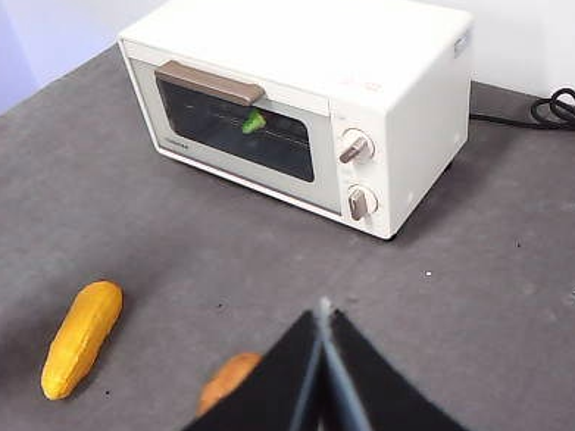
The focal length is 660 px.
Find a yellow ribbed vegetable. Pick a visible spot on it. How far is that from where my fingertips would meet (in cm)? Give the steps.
Where the fingertips would meet: pixel (324, 326), depth ~ 13.4 cm
Yellow ribbed vegetable: pixel (88, 321), depth ~ 67.2 cm
Forward = object depth - fingertip depth = 67.2 - 13.4 = 53.8 cm
Right of the fingertips ~ -23.8 cm
Down from the fingertips ~ 9.9 cm
Straight-line distance = sqrt(forward**2 + right**2 + down**2) = sqrt(53.8**2 + (-23.8)**2 + 9.9**2) = 59.7 cm
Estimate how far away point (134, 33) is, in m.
0.779
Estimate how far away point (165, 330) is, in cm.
70.1
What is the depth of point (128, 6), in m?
1.306
